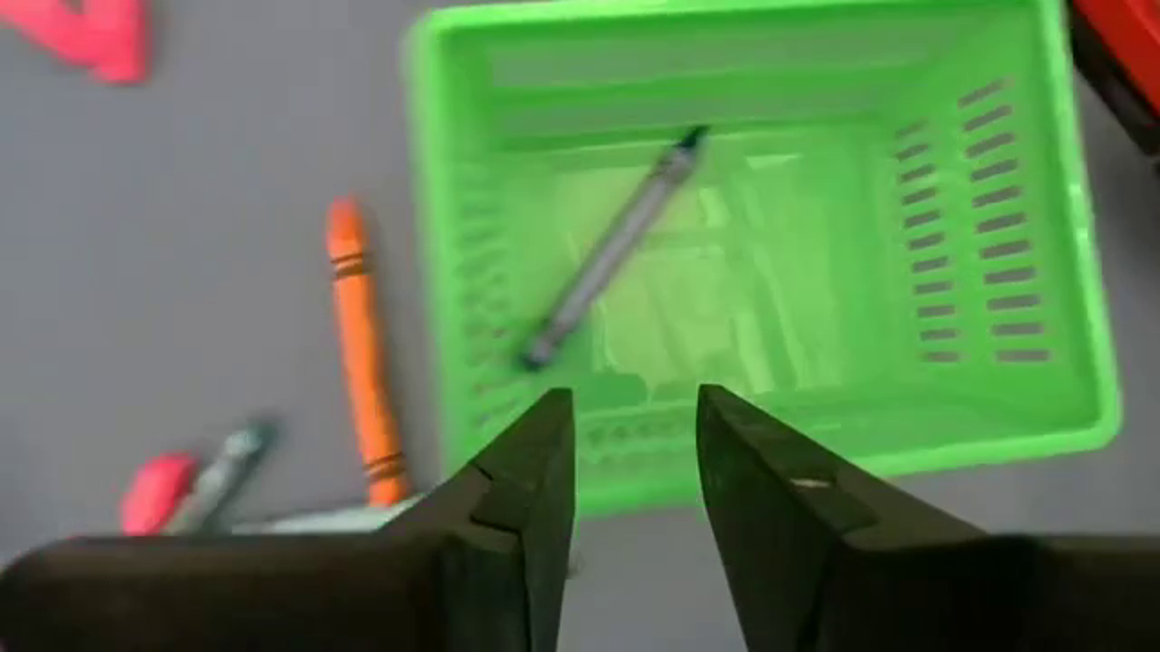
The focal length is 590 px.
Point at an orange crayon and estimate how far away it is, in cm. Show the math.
Position in the image: (365, 350)
Edge pixels: (339, 199), (389, 503)
Span in pixels = √((389 − 339)² + (503 − 199)²) = 308 px
Physical span ≈ 9.3 cm
Depth = focal length × physical span ÷ span in pixels = 590 × 9.3 ÷ 308 = 17.8 cm
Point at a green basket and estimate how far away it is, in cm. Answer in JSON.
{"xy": [780, 290], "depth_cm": 18.7}
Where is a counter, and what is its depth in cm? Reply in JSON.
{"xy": [220, 236], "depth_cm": 17.9}
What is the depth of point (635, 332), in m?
0.183
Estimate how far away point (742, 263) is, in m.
0.187
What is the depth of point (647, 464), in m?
0.138
